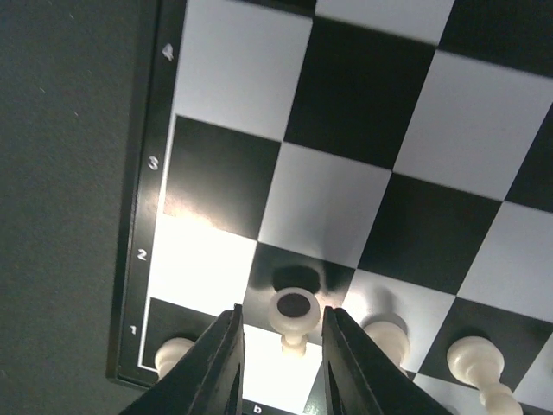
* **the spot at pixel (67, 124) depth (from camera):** 12cm
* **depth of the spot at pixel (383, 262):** 10cm
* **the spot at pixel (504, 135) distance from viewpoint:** 9cm
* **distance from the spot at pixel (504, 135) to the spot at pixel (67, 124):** 14cm
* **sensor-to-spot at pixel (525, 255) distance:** 10cm
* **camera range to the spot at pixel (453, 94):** 9cm
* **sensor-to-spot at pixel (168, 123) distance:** 10cm
